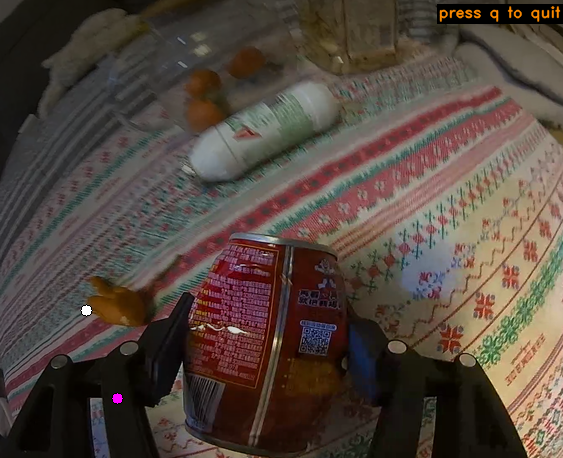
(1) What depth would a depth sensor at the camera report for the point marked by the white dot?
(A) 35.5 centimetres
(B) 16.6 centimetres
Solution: (B) 16.6 centimetres
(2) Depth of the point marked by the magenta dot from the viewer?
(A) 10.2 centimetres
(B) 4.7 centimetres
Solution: (B) 4.7 centimetres
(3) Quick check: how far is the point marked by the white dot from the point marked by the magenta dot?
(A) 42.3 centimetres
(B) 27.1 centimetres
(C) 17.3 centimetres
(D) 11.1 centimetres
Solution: (C) 17.3 centimetres
